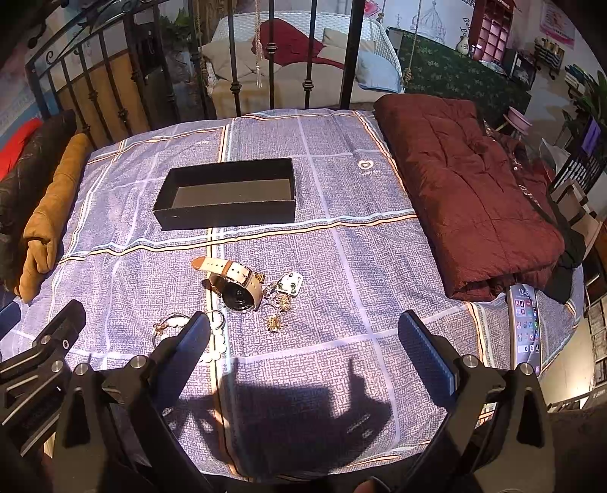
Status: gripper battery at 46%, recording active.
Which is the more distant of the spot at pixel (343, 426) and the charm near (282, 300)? charm near (282, 300)
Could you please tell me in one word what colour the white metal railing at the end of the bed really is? Black
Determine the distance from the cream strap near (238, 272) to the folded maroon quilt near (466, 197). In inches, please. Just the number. 12.1
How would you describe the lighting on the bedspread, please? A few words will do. Bright, with strong shadows in front
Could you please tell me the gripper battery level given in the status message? 46%
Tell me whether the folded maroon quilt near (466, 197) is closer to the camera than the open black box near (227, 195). Yes
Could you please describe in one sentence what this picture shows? A wide-angle view from a gripper rig shows a bed with a bluish-purple striped cover, holding a watch, some jewellery, an empty container and folded or bundled fabrics, with a metal bed frame and a room behind.
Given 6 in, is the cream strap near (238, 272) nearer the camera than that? No
